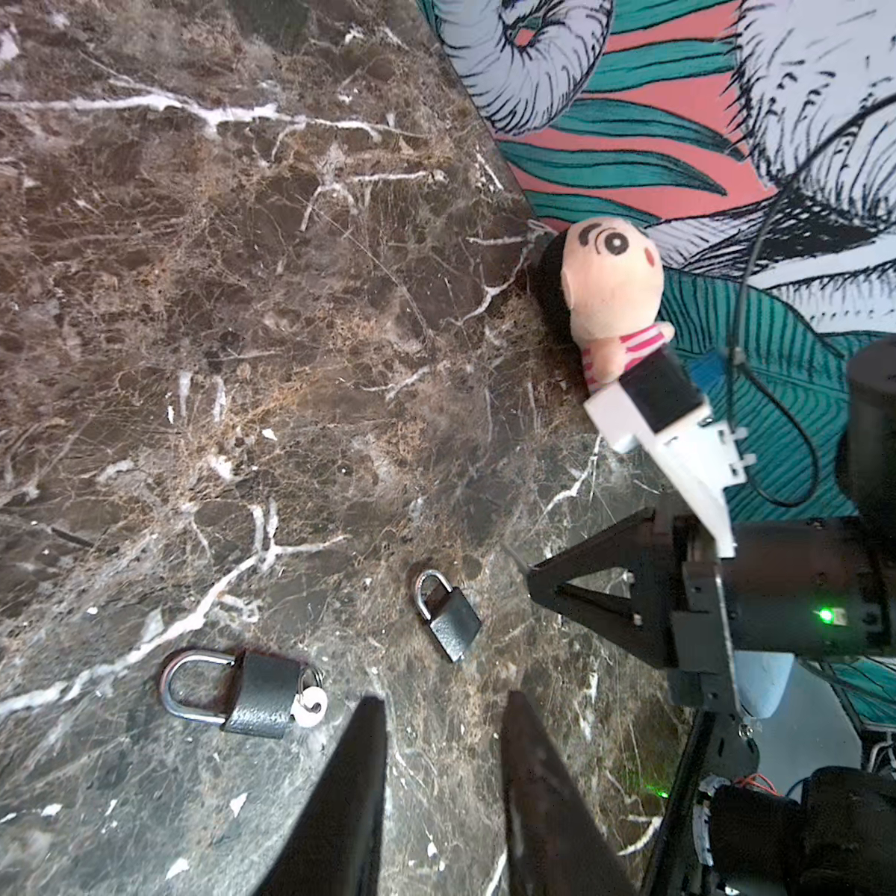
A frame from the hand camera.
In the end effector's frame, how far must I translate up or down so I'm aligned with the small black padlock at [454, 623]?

Down 14.8 cm.

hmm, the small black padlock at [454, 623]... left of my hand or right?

Right.

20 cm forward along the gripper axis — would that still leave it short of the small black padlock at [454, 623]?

No.

